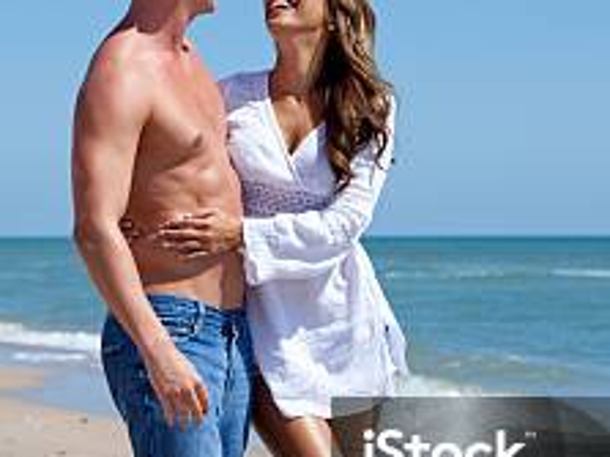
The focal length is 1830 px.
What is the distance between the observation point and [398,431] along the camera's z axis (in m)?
4.43

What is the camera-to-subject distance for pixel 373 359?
4.39m

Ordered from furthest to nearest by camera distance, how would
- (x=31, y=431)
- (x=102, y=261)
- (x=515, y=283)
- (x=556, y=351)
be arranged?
(x=515, y=283)
(x=556, y=351)
(x=31, y=431)
(x=102, y=261)

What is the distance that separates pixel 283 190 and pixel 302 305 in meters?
0.28

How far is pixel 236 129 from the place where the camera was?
436 cm

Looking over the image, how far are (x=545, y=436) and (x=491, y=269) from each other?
57.7 m

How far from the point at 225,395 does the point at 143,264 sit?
14.1 inches

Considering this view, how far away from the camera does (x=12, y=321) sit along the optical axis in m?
29.3

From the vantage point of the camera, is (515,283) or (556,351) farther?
(515,283)

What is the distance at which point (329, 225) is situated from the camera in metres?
4.21

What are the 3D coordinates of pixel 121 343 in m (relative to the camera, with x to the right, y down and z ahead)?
(-0.42, 0.26, 4.15)

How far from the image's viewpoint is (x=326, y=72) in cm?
438

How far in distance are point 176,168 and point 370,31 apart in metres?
0.63

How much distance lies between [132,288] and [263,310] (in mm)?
454

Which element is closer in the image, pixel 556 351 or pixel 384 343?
pixel 384 343

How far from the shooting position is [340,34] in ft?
14.4

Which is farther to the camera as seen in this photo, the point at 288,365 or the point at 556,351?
the point at 556,351

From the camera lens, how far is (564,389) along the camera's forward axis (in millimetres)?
18786

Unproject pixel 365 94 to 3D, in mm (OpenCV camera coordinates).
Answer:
(140, -314, 4333)

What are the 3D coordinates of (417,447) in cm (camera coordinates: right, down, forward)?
(28, 55, 461)

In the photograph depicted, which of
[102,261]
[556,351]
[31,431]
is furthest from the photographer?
[556,351]

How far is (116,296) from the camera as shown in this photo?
12.9ft

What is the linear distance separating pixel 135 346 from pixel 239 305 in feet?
1.02
